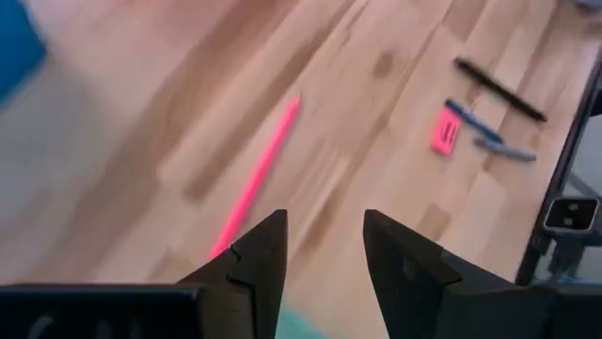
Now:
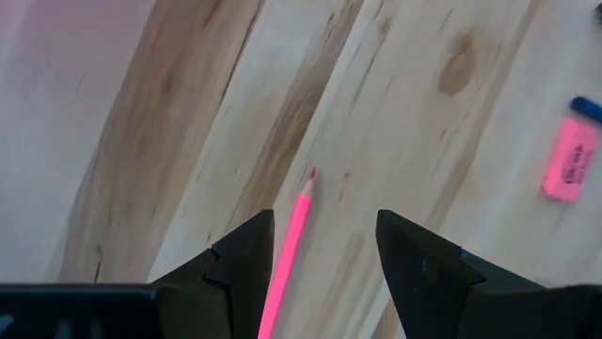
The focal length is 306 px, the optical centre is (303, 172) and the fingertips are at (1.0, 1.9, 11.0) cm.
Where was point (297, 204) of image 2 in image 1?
[289, 105]
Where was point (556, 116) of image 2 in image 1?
[437, 104]
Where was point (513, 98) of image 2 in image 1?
[413, 89]
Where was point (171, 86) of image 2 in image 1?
[239, 32]
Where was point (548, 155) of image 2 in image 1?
[432, 125]
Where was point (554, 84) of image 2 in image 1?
[435, 88]
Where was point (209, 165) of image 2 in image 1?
[248, 72]
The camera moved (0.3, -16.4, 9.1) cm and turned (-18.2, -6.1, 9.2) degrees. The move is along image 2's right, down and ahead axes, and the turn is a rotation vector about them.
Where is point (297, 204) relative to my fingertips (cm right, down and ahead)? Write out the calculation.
In image 1: (289, 105)
Lens distortion: small
Corrected for the turn = (289, 105) rotated by (18.2, 6.1, -9.2) degrees = (302, -7)
Parallax in y = -7 - 204 = -211 px
Pixels from centre = -7 - 172 = -179 px
Depth = (focal length · move down - pixels from centre · move ahead) / parallax = (306 · (-16.4) - (-179) · 9.1) / (-211) = (-5018.4 - (-1628.9)) / (-211) = -3389.5 / (-211) = 16.1 cm
Right of the camera = (x - centre x) · depth / focal length = (297 - 303) · 16.1 / 306 = -0.3 cm
Down from the camera = (y - centre y) · depth / focal length = (204 - 172) · 16.1 / 306 = 1.7 cm
Offset = (right, down, depth) - fingertips = (-0.3, 1.7, 16.1) - (1.0, 1.9, 11.0) = (-1.3, -0.2, 5.1) cm
If I closed now, would that point be between the fingertips? no
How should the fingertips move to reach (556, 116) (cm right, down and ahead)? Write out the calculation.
In image 1: (437, 104)
Lens distortion: small
Corrected for the turn = (437, 104) rotated by (18.2, 6.1, -9.2) degrees = (478, -47)
Parallax in y = -47 - 116 = -163 px
Pixels from centre = -47 - 172 = -219 px
Depth = (focal length · move down - pixels from centre · move ahead) / parallax = (306 · (-16.4) - (-219) · 9.1) / (-163) = (-5018.4 - (-1992.9)) / (-163) = -3025.5 / (-163) = 18.6 cm
Right of the camera ≈ 15.6 cm
Down from the camera ≈ -3.5 cm
Offset = (right, down, depth) - fingertips = (15.6, -3.5, 18.6) - (1.0, 1.9, 11.0) = (14.6, -5.4, 7.6) cm
If I closed now, would that point be between the fingertips? no
